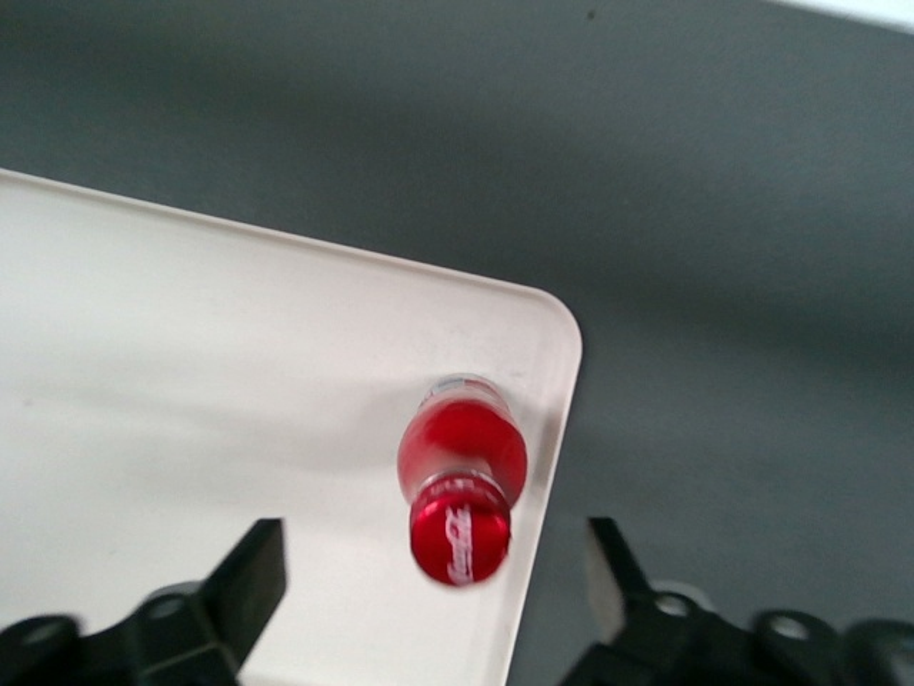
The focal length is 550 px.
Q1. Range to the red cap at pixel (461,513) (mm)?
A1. 144

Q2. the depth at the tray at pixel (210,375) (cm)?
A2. 31.7

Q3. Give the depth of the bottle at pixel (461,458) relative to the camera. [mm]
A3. 173

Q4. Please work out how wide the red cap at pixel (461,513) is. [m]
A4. 0.026

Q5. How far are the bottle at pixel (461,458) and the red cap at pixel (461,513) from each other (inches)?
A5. 1.2

